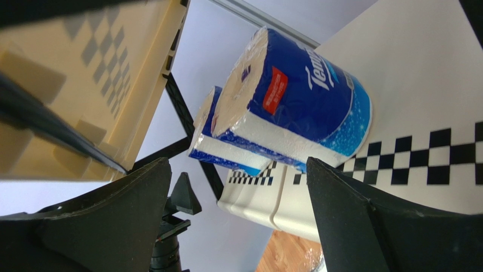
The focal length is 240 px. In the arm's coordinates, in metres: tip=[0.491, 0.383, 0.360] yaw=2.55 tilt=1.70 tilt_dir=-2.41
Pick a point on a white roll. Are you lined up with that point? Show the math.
White roll: at (294, 110)
Where the gripper would land if lowered straight down: (368, 215)
Gap right in the image ≈ 0.031 m (as if seen from straight overhead; perspective puts the point's pixel left of the landing spot)
Gap up in the image ≈ 0.044 m
Image right, in the arm's axes = (cos(yaw), sin(yaw)) = (cos(2.55), sin(2.55)) = (-0.830, 0.558)
Image up, in the arm's axes = (-sin(yaw), cos(yaw)) = (-0.558, -0.830)
Move = gap right × image right + gap up × image up = 0.031 × (-0.830, 0.558) + 0.044 × (-0.558, -0.830) = (-0.050, -0.019) m
New position = tip + move = (0.491, 0.383) + (-0.050, -0.019) = (0.441, 0.364) m
Length of the move = √((-0.050)² + (-0.019)²) = 0.053 m
Lined up (within 0.02 m)? 0.053 ≥ 0.02, so no
